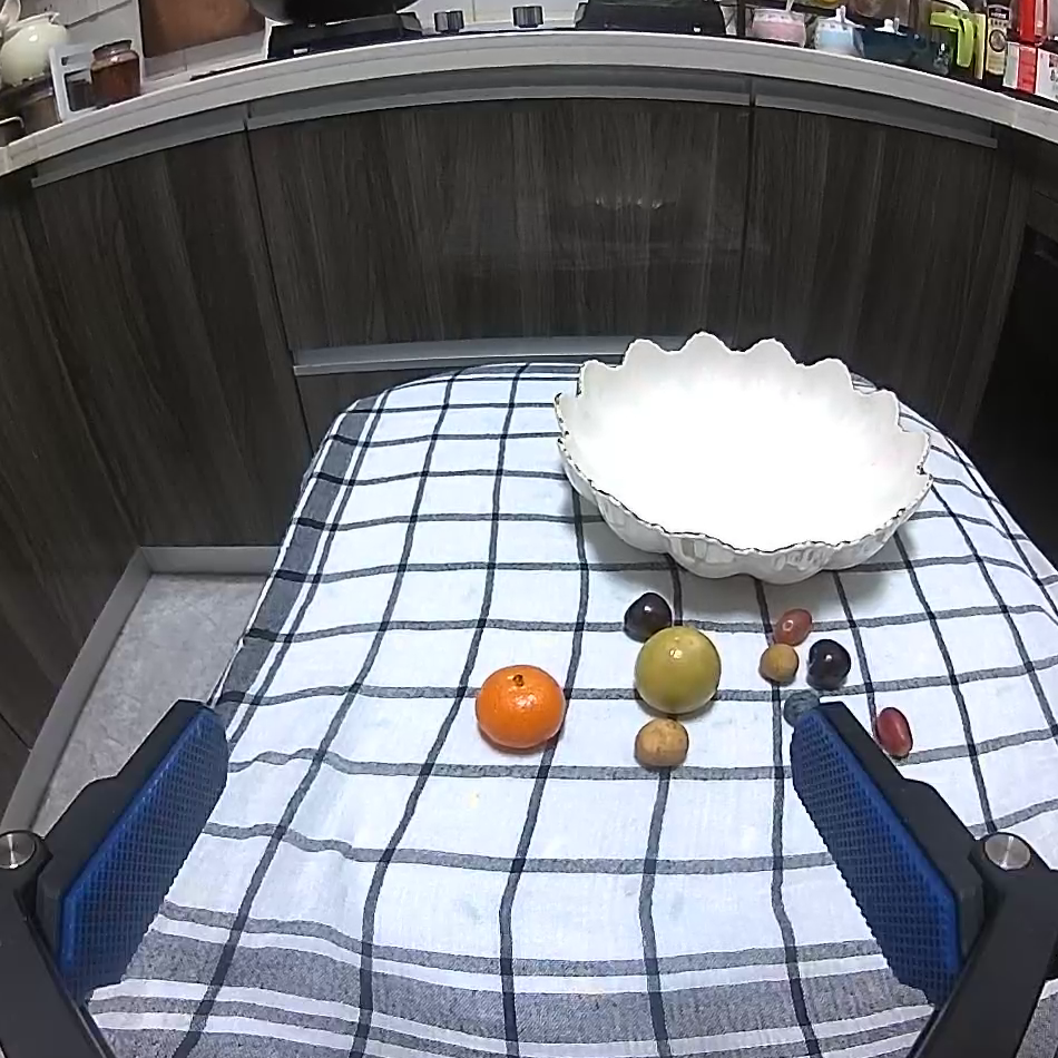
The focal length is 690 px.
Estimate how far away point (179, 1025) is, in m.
0.20
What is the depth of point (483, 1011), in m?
0.24
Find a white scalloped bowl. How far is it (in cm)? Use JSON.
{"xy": [724, 461], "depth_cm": 54.7}
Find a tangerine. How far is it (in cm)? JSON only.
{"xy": [519, 707], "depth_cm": 34.0}
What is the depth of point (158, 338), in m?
0.85
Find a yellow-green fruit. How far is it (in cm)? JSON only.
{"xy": [681, 662], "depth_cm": 34.8}
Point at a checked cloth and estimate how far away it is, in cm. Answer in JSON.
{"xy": [427, 963], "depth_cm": 25.6}
